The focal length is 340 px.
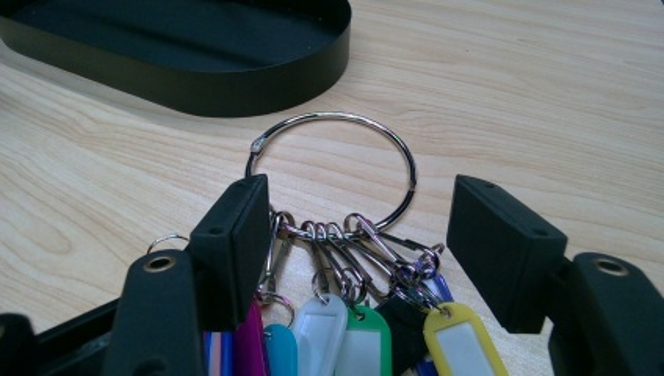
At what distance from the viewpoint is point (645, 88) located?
233 millimetres

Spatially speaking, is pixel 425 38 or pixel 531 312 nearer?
pixel 531 312

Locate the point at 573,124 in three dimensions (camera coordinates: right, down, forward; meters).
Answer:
(0.147, -0.038, 0.205)

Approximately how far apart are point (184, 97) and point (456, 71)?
7.20 inches

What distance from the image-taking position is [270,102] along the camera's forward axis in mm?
199

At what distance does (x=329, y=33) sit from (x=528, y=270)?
0.801 ft

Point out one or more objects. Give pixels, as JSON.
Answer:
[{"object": "key ring", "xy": [332, 168]}]

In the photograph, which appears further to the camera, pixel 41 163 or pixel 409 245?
pixel 41 163

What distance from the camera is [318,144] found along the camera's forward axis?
0.614 ft

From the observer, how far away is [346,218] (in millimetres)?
145

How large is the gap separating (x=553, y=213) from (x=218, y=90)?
181mm

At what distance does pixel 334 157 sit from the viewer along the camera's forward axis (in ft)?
0.59

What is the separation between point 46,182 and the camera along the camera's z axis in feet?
0.54

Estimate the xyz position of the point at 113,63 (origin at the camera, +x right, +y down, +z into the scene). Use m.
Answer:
(-0.128, -0.073, 0.198)

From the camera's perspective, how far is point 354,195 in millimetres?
164

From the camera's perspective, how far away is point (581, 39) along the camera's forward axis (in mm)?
279

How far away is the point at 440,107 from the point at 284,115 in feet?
0.32

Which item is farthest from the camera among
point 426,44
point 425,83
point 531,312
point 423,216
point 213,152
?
point 426,44
